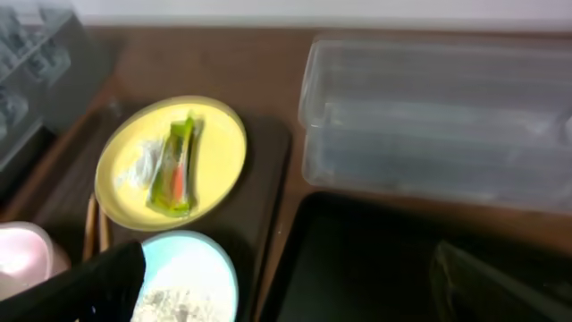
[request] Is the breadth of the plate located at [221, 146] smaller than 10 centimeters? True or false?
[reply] False.
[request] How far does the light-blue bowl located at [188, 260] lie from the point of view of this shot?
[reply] 27.5 centimeters.
